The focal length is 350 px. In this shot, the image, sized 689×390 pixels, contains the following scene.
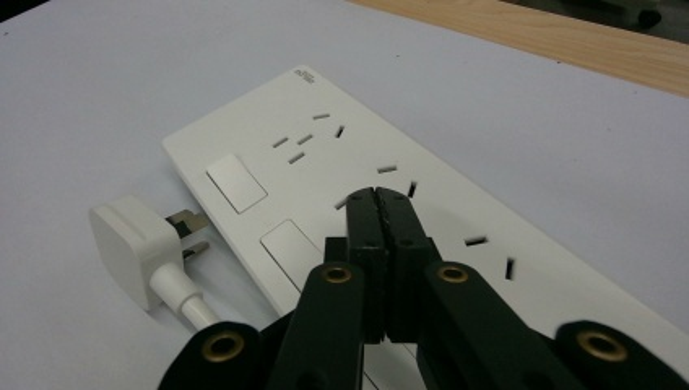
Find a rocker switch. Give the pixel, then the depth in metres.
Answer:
(291, 244), 0.125 metres

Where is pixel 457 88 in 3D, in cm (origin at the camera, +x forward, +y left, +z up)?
(20.6, -6.6, 6.2)

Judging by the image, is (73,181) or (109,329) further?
(73,181)

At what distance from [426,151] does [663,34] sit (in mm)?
1605

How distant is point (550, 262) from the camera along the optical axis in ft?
0.374

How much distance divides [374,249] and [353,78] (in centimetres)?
16.6

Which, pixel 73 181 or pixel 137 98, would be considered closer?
pixel 73 181

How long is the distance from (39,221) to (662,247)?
10.98 inches

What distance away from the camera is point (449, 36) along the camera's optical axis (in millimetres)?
237

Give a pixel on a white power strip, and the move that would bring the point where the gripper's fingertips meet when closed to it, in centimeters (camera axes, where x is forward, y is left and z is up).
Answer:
(342, 174), offset (3.0, 1.0, 1.5)

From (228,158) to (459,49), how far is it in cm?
16.5

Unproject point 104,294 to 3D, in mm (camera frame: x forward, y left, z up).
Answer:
(147, 100, -42)

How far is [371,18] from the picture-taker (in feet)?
0.850

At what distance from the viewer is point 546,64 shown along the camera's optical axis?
21.1 cm

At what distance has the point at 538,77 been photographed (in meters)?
0.205

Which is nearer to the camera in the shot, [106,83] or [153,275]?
[153,275]

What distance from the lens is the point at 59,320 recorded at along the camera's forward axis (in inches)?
5.59

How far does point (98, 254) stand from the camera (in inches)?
6.28

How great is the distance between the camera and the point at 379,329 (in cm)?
7.7
